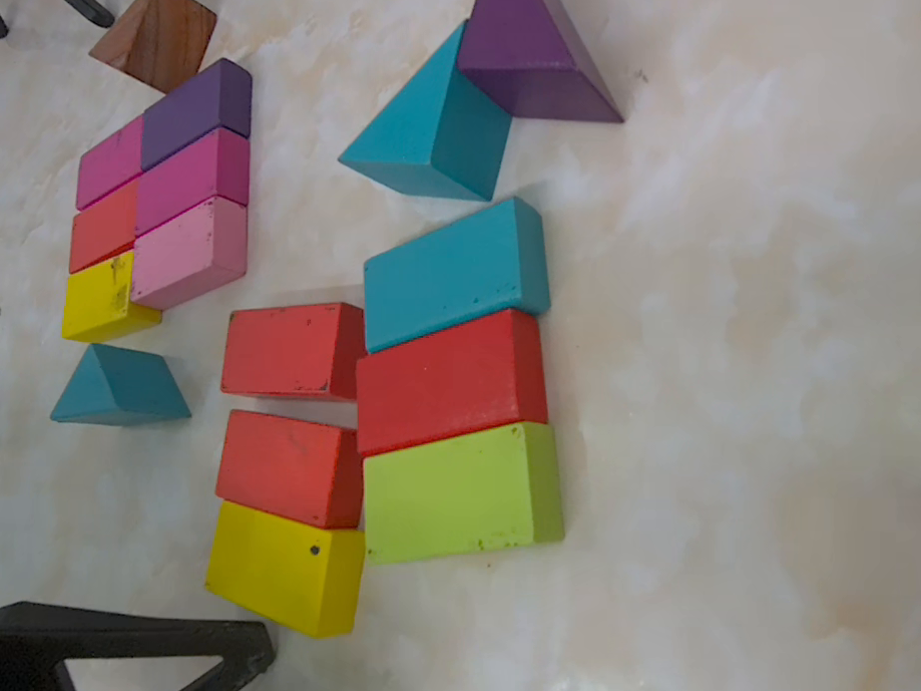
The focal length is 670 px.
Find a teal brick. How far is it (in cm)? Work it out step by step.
Position in the image: (471, 271)
Endpoints: (441, 228), (463, 322)
Span in the image = √((463 - 441)² + (322 - 228)²) = 97 px
True span ≈ 2.9 cm
Distance from the camera = focal length · true span / span in the image = 670 · 2.9 / 97 = 20.0 cm
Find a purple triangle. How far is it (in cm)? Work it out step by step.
Position in the image: (525, 57)
Endpoints: (465, 75), (568, 18)
Span in the image = √((568 - 465)² + (75 - 18)²) = 118 px
True span ≈ 3.2 cm
Distance from the camera = focal length · true span / span in the image = 670 · 3.2 / 118 = 18.2 cm
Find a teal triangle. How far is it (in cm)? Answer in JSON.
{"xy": [398, 140], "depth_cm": 19.8}
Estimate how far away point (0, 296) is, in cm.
40.9
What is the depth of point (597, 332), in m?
0.19
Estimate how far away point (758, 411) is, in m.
0.16
